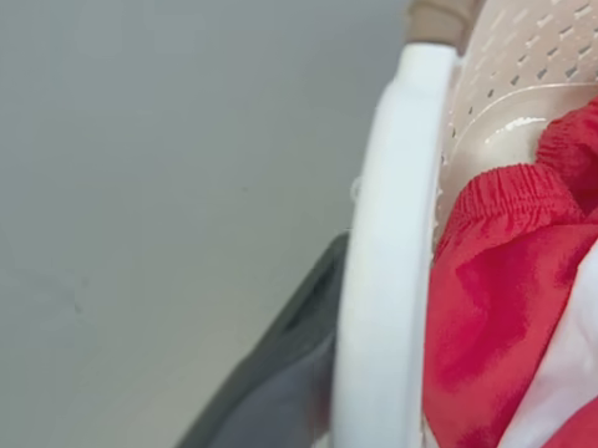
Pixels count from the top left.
[request] Please report how much more distance separates the camera from the point at (86, 108) than from the point at (420, 140). [m]
[reply] 0.186 m
